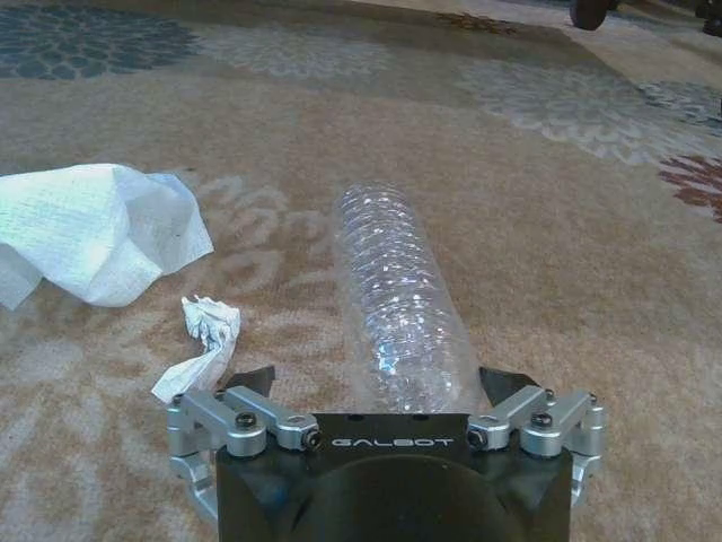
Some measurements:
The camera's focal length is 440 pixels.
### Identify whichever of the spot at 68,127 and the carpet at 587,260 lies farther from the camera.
the spot at 68,127

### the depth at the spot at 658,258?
roughly 379 millimeters

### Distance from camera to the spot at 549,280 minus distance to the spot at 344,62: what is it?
roughly -363 millimeters

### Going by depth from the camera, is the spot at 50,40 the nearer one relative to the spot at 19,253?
no

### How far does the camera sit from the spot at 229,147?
roughly 441 millimeters

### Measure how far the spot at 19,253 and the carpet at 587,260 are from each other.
roughly 396 millimeters

